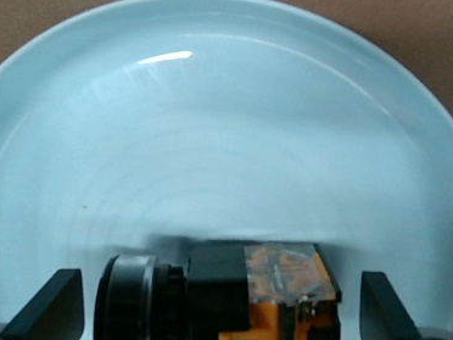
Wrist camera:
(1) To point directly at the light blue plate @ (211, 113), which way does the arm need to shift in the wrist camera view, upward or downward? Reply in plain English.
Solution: I'd say up.
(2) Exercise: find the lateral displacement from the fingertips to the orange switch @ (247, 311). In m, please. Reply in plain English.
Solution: I'd say 0.009m to the right.
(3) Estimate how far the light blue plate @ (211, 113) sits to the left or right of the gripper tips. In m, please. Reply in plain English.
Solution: 0.002m to the left.
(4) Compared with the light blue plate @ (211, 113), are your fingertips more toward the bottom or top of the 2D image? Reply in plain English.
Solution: The fingertips are closer to the bottom edge than the light blue plate @ (211, 113).
